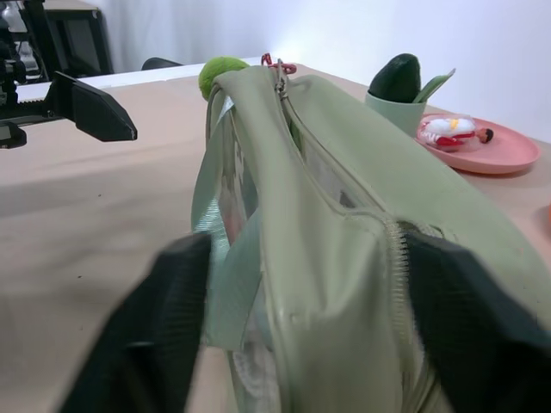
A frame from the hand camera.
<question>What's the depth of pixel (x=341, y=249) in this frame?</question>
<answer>3.9 inches</answer>
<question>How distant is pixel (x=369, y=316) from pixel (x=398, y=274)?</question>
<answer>0.5 inches</answer>
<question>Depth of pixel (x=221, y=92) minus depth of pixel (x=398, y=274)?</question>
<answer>4.6 inches</answer>
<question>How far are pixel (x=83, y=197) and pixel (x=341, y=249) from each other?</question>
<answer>13.7 inches</answer>
